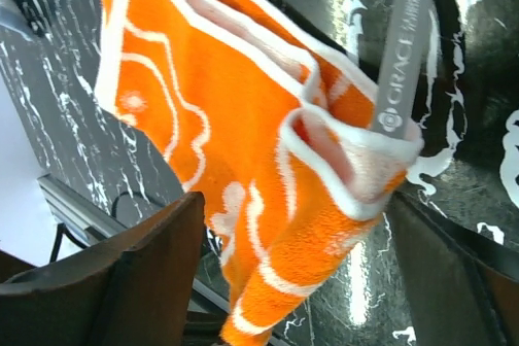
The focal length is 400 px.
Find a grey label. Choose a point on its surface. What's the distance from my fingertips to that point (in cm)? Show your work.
Where the fingertips would meet: pixel (295, 201), depth ~ 14.9 cm
Grey label: pixel (407, 38), depth ~ 13.1 cm
Ahead = object depth - fingertip depth = 13.1 - 14.9 = -1.8 cm
Right of the fingertips ~ 3.6 cm
Down from the fingertips ~ -5.5 cm
Distance = sqrt(ahead**2 + right**2 + down**2) = sqrt((-1.8)**2 + 3.6**2 + (-5.5)**2) = 6.8 cm
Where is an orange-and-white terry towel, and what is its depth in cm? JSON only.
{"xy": [256, 112], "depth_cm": 20.0}
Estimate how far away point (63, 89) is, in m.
0.434
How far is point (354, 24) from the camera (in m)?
0.164
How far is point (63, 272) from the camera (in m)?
0.077
